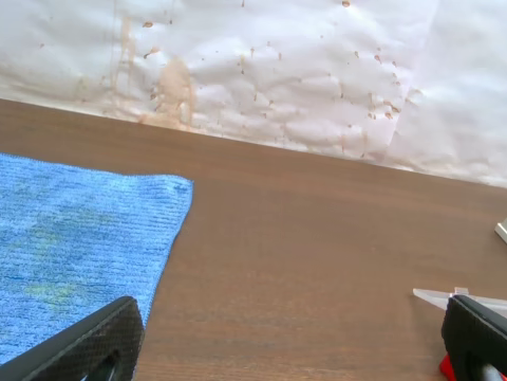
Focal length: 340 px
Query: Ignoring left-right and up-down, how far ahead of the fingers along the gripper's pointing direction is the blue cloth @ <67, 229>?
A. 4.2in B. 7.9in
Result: B
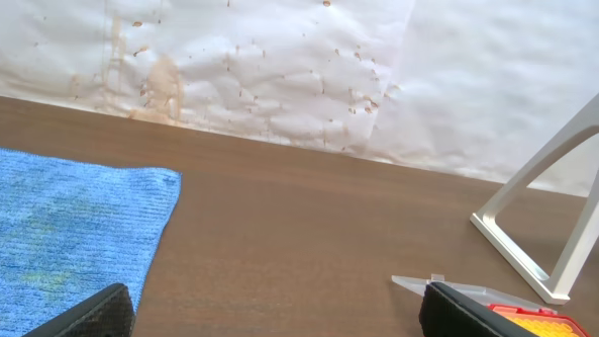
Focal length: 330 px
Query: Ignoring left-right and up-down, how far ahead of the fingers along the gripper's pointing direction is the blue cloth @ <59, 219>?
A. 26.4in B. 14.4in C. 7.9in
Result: C
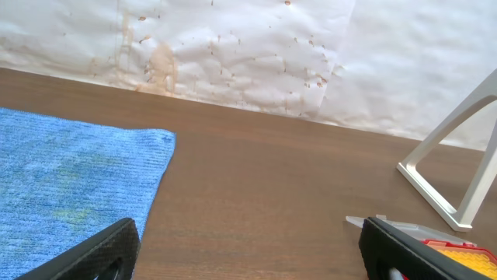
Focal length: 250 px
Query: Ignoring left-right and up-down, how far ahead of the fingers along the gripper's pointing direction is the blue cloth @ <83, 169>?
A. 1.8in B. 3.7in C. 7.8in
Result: C
